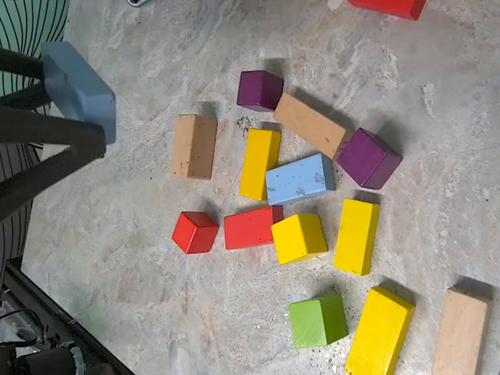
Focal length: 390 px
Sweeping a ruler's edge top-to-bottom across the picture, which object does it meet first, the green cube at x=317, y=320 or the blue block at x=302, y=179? the blue block
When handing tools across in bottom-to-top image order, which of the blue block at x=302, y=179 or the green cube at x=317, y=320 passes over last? the blue block
